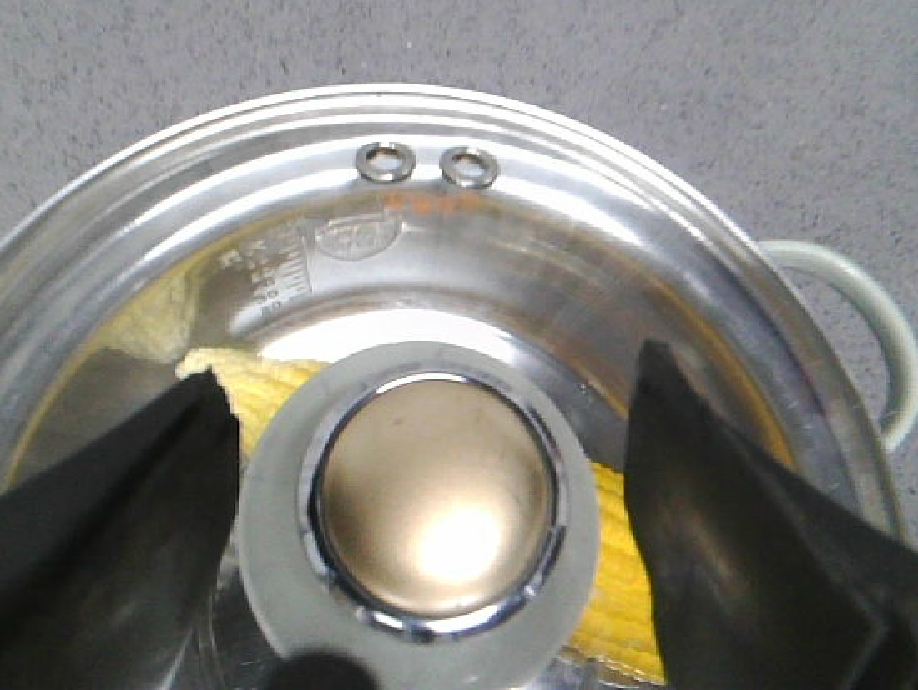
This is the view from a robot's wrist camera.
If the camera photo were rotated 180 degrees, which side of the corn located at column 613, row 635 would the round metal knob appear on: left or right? right
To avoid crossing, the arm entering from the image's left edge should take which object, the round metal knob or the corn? the round metal knob
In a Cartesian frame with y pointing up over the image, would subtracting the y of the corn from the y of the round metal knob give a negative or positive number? positive
